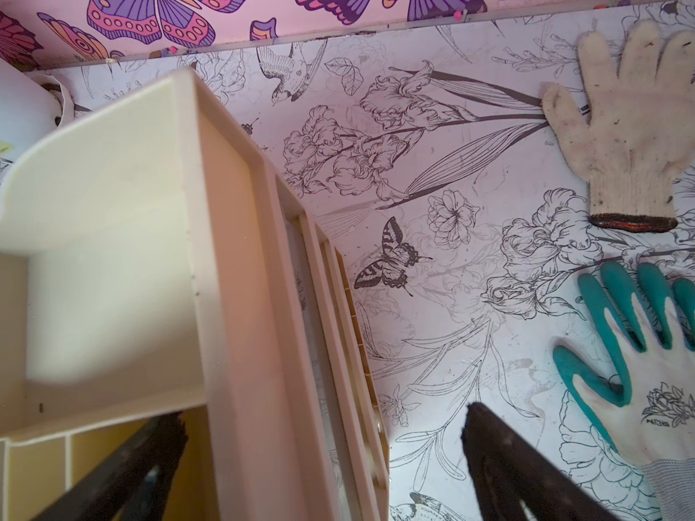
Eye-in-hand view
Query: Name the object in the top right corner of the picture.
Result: An off-white work glove
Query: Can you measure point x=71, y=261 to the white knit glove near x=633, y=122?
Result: 50.3 cm
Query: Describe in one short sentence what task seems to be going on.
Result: The gripper seems to be handling or reaching around a cream plastic organizer, perhaps to put the nearby gloves away.
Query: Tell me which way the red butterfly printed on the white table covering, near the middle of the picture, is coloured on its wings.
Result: The butterfly printed there isn't red; it is drawn in black and white.
